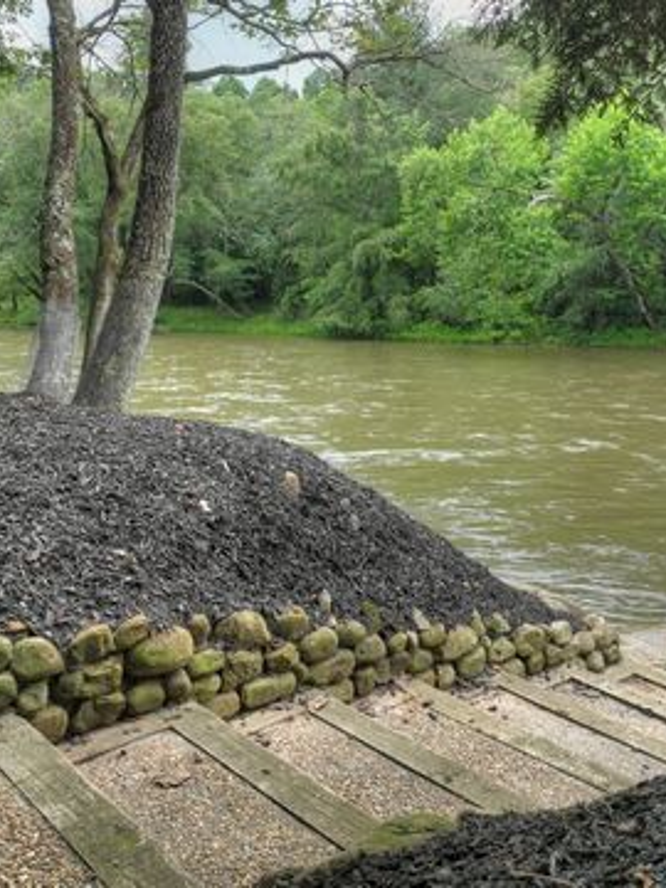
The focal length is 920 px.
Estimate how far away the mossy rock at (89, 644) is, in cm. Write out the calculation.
Edges: (68, 647), (116, 647)
True span ≈ 18.7 cm
Span in pixels = 116 − 68 = 48 px
Depth = focal length × true span ÷ span in pixels = 920 × 18.7 ÷ 48 = 358.4 cm
